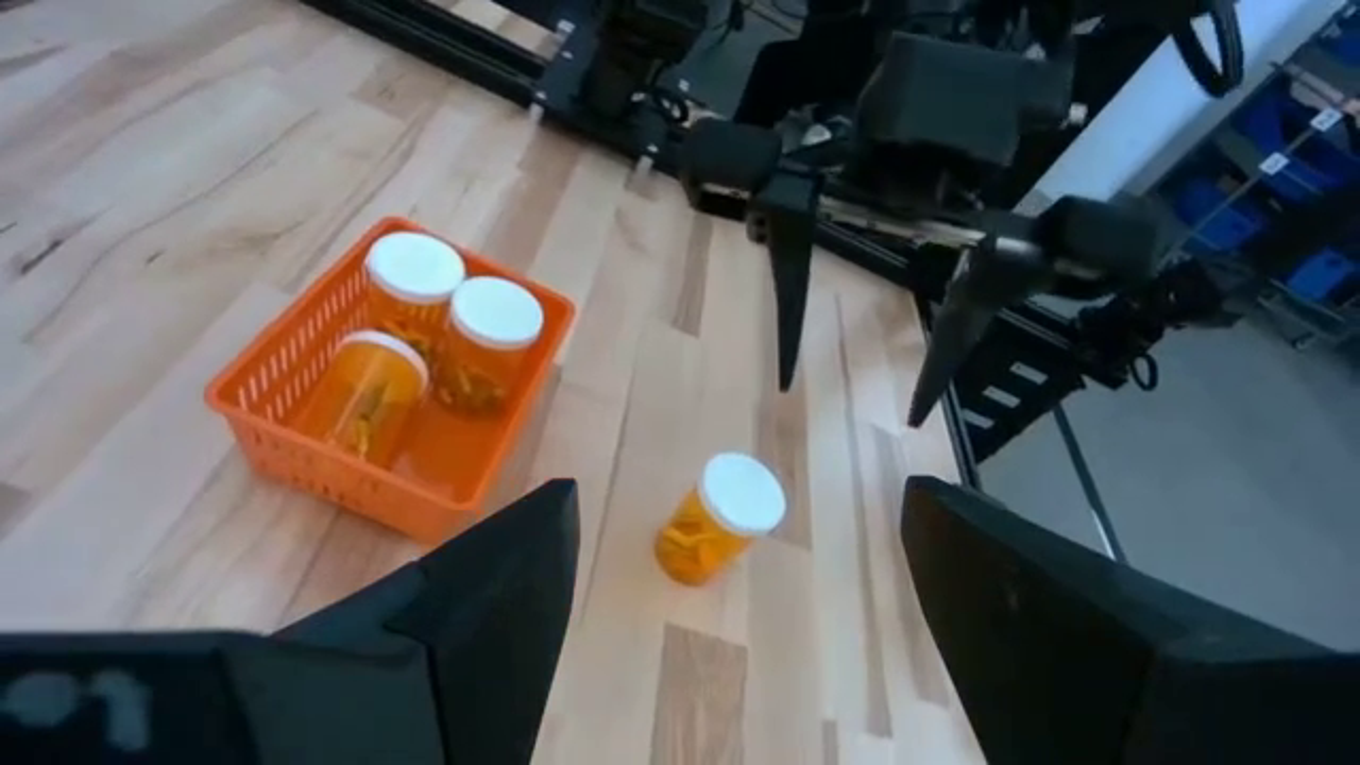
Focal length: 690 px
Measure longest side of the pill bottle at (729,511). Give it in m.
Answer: about 0.077 meters
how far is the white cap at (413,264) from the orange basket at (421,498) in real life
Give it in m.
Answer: about 0.124 meters
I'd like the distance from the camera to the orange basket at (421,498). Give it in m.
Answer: about 0.275 meters
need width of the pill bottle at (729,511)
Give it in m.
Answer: about 0.039 meters
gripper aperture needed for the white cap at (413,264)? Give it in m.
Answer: about 0.043 meters
